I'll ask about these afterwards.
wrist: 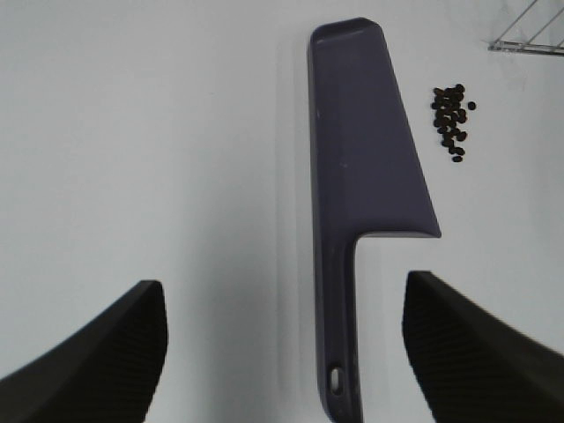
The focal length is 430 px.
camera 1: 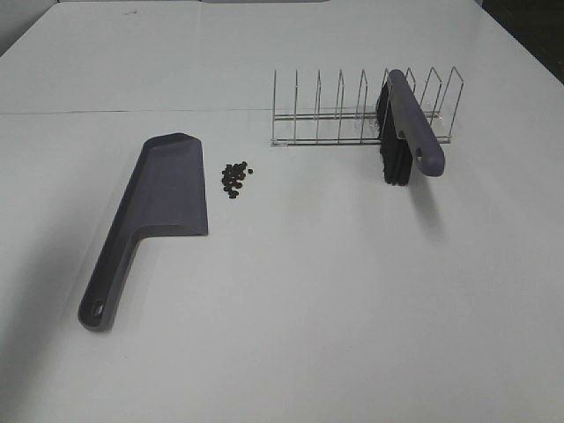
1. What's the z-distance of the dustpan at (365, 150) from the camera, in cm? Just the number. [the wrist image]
39.9
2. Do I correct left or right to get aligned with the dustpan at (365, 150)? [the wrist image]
right
